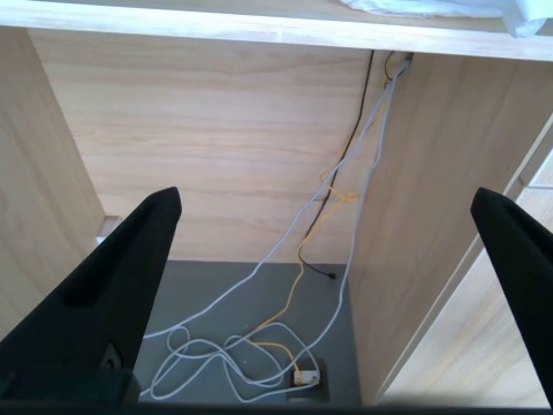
1. Work out which of the spot at (295, 212) and the spot at (250, 74) is closer to the camera.
a: the spot at (250, 74)
b: the spot at (295, 212)
a
2. Does the spot at (439, 317) fall at a range of less than 100 cm from the camera?
a: Yes
b: No
a
3. Report the depth value at the spot at (234, 336).
a: 111 cm
b: 56 cm
a
